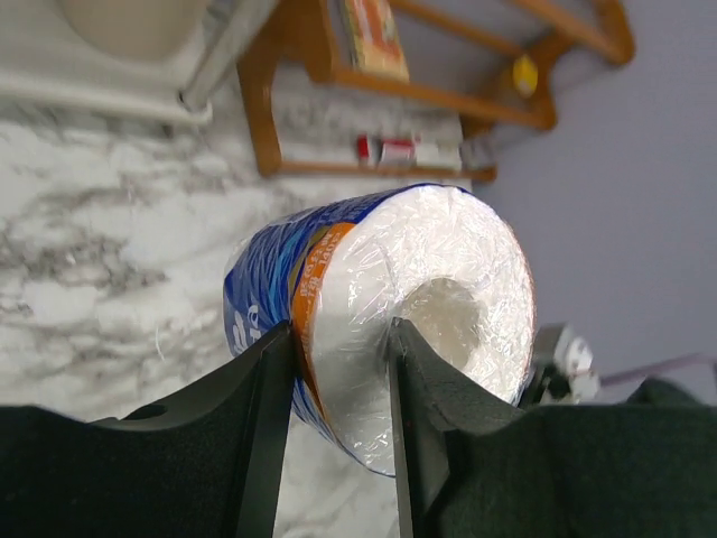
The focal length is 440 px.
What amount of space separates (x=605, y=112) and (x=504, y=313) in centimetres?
68.0

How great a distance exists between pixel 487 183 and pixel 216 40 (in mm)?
621

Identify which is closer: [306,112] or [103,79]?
[103,79]

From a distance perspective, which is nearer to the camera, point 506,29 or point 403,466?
point 403,466

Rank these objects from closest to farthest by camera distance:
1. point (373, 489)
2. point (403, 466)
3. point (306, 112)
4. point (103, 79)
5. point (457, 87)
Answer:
1. point (403, 466)
2. point (103, 79)
3. point (373, 489)
4. point (306, 112)
5. point (457, 87)

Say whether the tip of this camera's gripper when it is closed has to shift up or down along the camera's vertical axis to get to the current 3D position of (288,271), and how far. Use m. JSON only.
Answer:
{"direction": "up", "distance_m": 0.019}

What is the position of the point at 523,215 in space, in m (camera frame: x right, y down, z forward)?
(0.298, -0.109, 0.811)

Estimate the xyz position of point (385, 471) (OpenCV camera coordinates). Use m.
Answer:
(0.008, 0.064, 0.143)

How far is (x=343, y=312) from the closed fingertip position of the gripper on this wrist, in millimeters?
24

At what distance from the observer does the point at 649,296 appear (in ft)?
2.155

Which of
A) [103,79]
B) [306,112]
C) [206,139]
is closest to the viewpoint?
[103,79]

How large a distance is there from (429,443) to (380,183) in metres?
0.641

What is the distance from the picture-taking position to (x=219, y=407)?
0.076 m

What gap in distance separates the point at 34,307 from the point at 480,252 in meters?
0.411

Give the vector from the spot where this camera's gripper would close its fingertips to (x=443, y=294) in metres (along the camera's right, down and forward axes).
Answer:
(0.035, -0.012, 0.004)

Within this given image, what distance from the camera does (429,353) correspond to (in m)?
0.108

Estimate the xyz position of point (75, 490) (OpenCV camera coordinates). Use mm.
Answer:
(-26, 20, 40)

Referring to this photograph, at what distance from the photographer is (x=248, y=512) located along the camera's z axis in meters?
0.084

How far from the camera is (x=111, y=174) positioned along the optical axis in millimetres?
449

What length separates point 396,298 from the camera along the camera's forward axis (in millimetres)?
136

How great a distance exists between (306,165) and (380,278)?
0.460 m

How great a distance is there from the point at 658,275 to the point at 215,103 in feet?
2.178

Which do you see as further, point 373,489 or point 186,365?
point 373,489

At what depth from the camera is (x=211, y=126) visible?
20.71 inches

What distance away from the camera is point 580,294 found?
73.6 cm

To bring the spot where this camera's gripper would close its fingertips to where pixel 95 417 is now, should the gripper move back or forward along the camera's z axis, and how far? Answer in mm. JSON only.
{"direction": "forward", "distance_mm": 254}

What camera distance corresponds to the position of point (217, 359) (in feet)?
1.582
